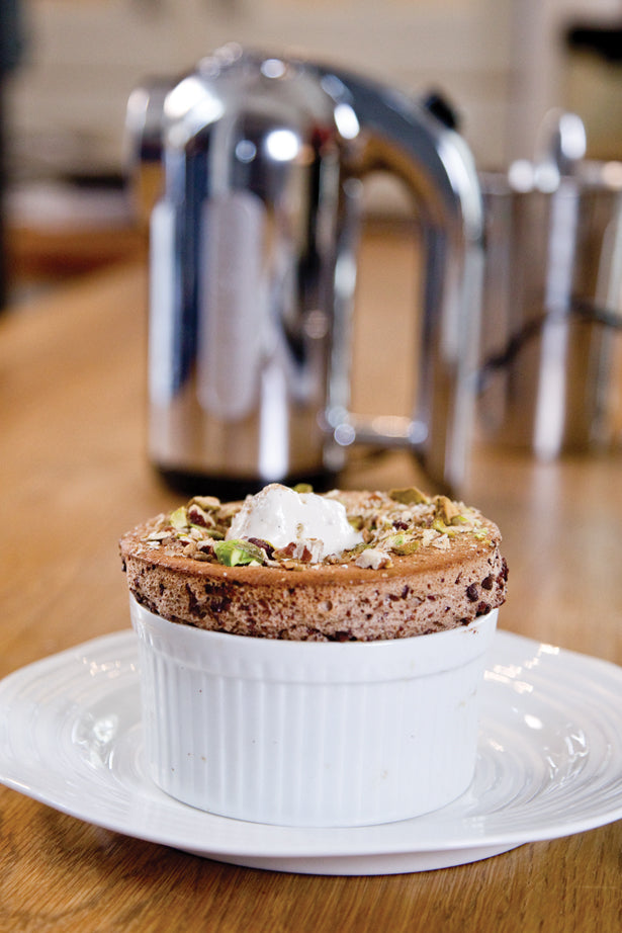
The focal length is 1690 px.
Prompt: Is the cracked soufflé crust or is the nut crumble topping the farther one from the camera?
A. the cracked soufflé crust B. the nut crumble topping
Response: B

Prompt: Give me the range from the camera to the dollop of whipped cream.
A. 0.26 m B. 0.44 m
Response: B

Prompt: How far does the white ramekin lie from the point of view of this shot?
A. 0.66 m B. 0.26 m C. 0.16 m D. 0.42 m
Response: D

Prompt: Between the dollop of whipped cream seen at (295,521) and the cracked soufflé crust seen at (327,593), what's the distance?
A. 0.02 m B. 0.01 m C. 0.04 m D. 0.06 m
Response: C

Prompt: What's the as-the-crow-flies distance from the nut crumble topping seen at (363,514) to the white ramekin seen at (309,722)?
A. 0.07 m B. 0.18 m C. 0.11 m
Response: A

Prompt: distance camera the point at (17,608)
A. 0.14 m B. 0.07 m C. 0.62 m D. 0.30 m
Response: C

